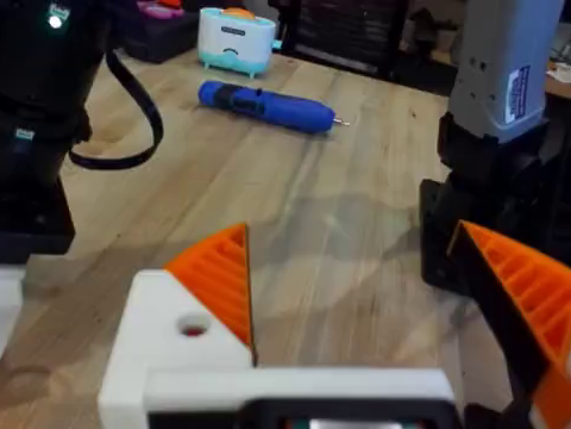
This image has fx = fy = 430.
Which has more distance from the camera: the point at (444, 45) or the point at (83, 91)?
It's the point at (444, 45).
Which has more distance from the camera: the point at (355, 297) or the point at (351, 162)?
It's the point at (351, 162).
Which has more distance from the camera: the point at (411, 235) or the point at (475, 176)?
It's the point at (411, 235).
